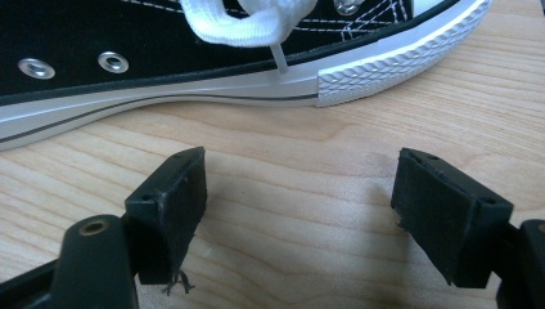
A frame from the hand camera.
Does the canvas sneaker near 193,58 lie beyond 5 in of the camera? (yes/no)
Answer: No
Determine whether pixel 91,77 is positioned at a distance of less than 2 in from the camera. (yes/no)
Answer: No
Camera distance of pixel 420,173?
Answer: Around 3.0 in.
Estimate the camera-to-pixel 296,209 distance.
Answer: 4.1 in, roughly.
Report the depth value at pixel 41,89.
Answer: Close to 3.7 in.
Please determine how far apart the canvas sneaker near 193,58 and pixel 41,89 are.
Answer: Estimated: 2.1 in.
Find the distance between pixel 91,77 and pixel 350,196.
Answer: My estimate is 3.9 in.
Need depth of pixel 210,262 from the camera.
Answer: Its depth is about 3.8 in.
